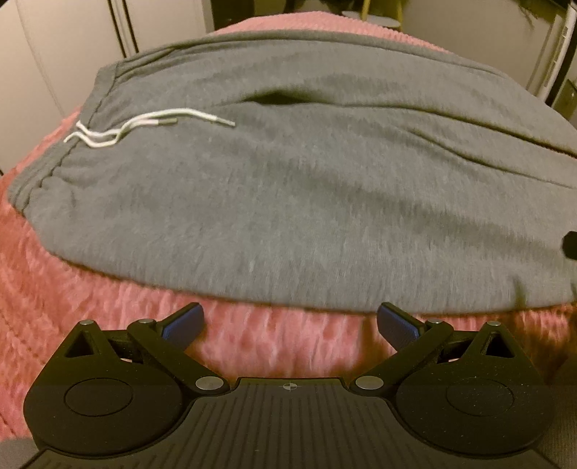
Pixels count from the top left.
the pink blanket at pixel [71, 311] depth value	16 cm.
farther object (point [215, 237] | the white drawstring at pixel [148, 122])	The white drawstring at pixel [148, 122].
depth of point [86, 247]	18 cm.
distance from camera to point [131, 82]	32 cm.
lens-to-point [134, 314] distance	17 cm.
